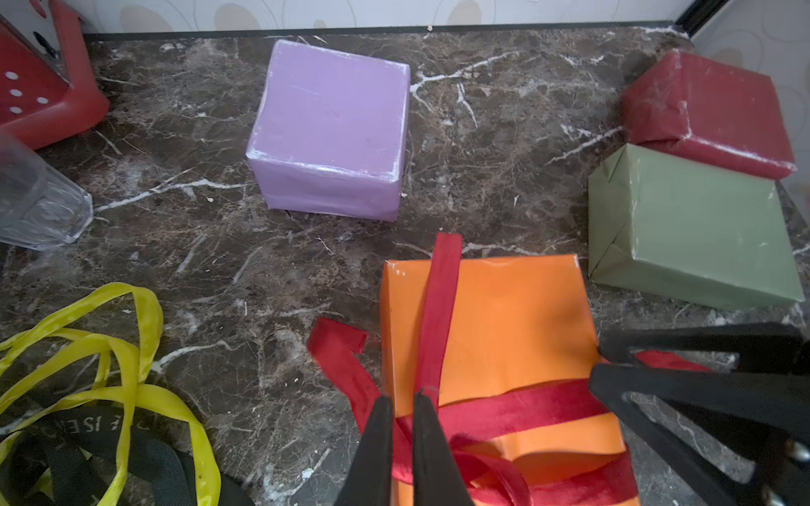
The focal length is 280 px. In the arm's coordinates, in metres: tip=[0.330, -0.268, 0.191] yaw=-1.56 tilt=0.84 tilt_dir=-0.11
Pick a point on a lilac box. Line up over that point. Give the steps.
Lilac box: pixel (330, 127)
Going straight down, the gripper lands at: (375, 384)
Offset right in the image ≈ -0.051 m
Offset up in the image ≈ 0.200 m
Image right, in the arm's axes = (cos(yaw), sin(yaw)) = (cos(-1.56), sin(-1.56)) = (0.011, -1.000)
Image up, in the arm's axes = (-sin(yaw), cos(yaw)) = (1.000, 0.011)
Move = offset right · image right + offset up · image up = -0.051 · (0.011, -1.000) + 0.200 · (1.000, 0.011) = (0.199, 0.053) m
New position = tip + move = (0.330, -0.268) + (0.199, 0.053) = (0.529, -0.215) m
Length of the move = √(0.199² + 0.053²) = 0.206 m
Already lined up (within 0.02 m)? 0.206 ≥ 0.02, so no
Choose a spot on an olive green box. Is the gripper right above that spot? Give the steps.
Olive green box: pixel (687, 234)
Going straight down, the gripper lands at: (375, 384)
Offset right in the image ≈ 0.297 m
Offset up in the image ≈ 0.126 m
Image right, in the arm's axes = (cos(yaw), sin(yaw)) = (cos(-1.56), sin(-1.56)) = (0.011, -1.000)
Image up, in the arm's axes = (-sin(yaw), cos(yaw)) = (1.000, 0.011)
Move = offset right · image right + offset up · image up = 0.297 · (0.011, -1.000) + 0.126 · (1.000, 0.011) = (0.129, -0.296) m
New position = tip + move = (0.330, -0.268) + (0.129, -0.296) = (0.459, -0.564) m
Length of the move = √(0.129² + (-0.296)²) = 0.323 m
Lined up (within 0.02 m)? 0.323 ≥ 0.02, so no
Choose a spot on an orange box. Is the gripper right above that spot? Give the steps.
Orange box: pixel (521, 340)
Going straight down, the gripper lands at: (375, 384)
Offset right in the image ≈ 0.085 m
Offset up in the image ≈ 0.028 m
Image right, in the arm's axes = (cos(yaw), sin(yaw)) = (cos(-1.56), sin(-1.56)) = (0.011, -1.000)
Image up, in the arm's axes = (-sin(yaw), cos(yaw)) = (1.000, 0.011)
Move = offset right · image right + offset up · image up = 0.085 · (0.011, -1.000) + 0.028 · (1.000, 0.011) = (0.029, -0.085) m
New position = tip + move = (0.330, -0.268) + (0.029, -0.085) = (0.359, -0.353) m
Length of the move = √(0.029² + (-0.085)²) = 0.090 m
Lined up (within 0.02 m)? 0.090 ≥ 0.02, so no
